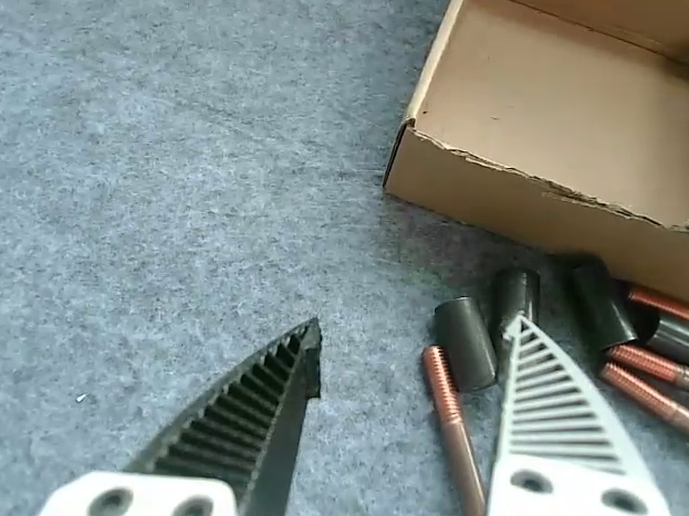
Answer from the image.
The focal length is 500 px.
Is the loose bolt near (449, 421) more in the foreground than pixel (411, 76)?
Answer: Yes.
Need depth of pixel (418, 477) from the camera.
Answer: 0.18m.
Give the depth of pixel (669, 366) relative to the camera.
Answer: 0.20m.
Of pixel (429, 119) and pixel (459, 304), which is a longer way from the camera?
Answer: Pixel (429, 119).
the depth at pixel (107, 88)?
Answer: 0.24m.
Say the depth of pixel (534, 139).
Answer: 0.25m.
